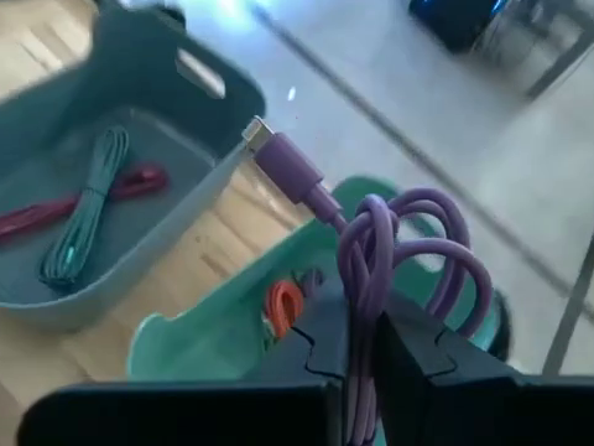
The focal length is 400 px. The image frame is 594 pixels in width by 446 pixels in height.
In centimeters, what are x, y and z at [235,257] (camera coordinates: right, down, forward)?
(-6.2, 3.5, 42.0)

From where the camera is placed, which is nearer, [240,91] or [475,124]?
[240,91]

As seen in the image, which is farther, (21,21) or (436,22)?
(436,22)

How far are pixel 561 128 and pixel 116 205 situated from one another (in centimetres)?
285.2

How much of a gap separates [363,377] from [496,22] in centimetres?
303.0

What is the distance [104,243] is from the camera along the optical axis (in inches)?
14.98

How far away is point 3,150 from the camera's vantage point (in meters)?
0.368

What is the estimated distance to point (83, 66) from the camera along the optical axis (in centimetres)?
38.8

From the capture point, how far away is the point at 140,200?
0.413m

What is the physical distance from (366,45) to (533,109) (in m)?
1.189

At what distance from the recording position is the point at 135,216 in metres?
0.403

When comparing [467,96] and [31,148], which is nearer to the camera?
[31,148]

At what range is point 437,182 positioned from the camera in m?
1.860

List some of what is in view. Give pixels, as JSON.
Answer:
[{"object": "coiled purple USB cable", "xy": [405, 248]}]

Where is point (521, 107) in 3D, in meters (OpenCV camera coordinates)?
(1.415, -0.728, 2.417)

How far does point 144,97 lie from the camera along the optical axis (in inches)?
17.68

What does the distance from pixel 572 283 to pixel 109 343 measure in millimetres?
2062

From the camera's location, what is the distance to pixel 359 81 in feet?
6.633
